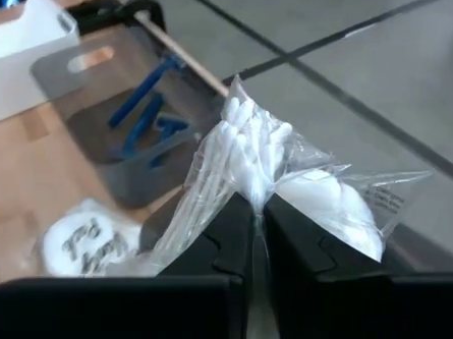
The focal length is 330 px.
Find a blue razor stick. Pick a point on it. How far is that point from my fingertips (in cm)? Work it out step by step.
Where the fingertips would meet: pixel (260, 209), depth ≈ 10.9 cm
Blue razor stick: pixel (171, 63), depth ≈ 39.4 cm
Ahead = object depth − fingertip depth = 39.4 − 10.9 = 28.5 cm
Right of the fingertips ≈ -7.8 cm
Down from the fingertips ≈ -12.4 cm
Total distance = √(ahead² + right² + down²) = √(28.5² + (-7.8)² + (-12.4)²) = 32.0 cm
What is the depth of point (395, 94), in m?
1.768
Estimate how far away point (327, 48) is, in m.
2.060
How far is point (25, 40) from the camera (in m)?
0.481
